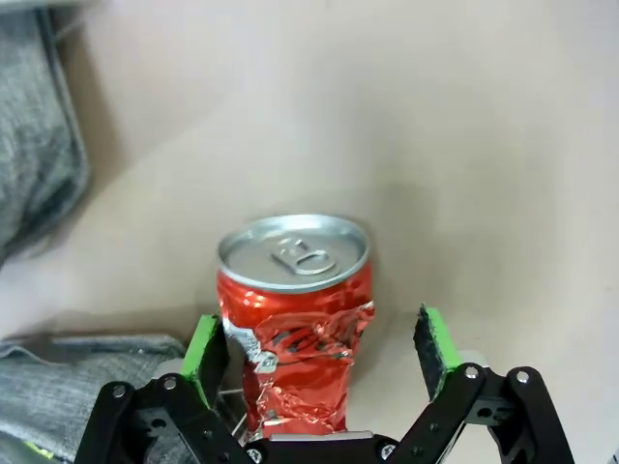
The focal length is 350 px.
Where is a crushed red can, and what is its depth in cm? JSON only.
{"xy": [292, 320], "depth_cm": 11.1}
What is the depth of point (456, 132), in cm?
12.5
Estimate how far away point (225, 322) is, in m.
0.122
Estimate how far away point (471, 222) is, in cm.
13.8
